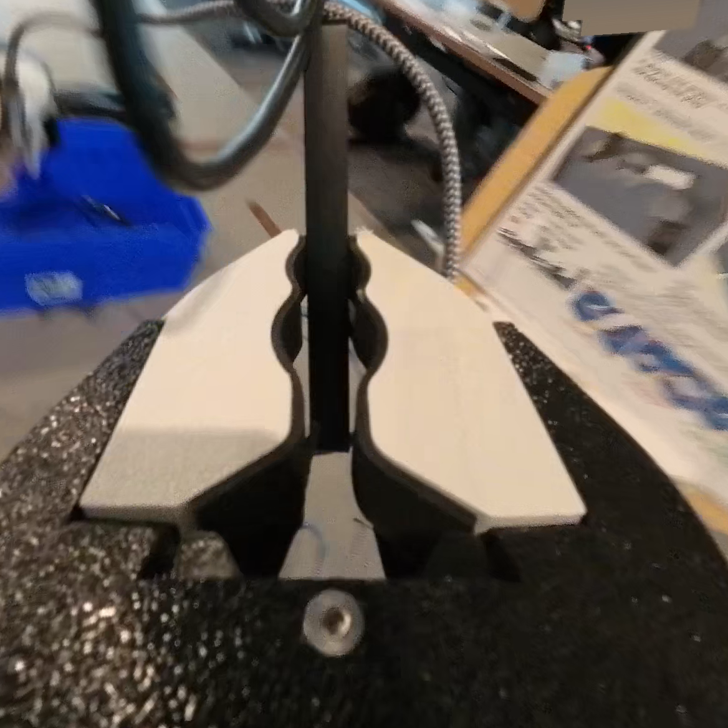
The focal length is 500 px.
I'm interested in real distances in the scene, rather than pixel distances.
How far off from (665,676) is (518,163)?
0.452 metres

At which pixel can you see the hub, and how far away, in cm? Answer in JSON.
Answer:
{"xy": [326, 161], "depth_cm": 11.0}

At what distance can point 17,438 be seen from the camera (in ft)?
1.344

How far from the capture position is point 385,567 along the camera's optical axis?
46.9 cm

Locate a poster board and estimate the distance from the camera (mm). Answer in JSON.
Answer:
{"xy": [702, 193], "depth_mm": 372}

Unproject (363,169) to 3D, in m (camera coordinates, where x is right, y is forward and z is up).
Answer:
(-0.005, 2.371, 1.000)

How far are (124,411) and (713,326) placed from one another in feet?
1.405

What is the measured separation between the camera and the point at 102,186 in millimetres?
596

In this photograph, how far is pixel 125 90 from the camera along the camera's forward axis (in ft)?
0.183

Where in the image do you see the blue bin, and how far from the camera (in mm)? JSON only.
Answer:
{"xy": [41, 245], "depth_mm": 410}

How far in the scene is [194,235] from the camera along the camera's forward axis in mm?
500

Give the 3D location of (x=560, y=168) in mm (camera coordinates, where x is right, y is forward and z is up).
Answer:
(168, 419, 173)

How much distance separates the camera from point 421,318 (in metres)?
0.097

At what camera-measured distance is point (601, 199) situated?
408 mm

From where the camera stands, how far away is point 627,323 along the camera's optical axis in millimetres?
419
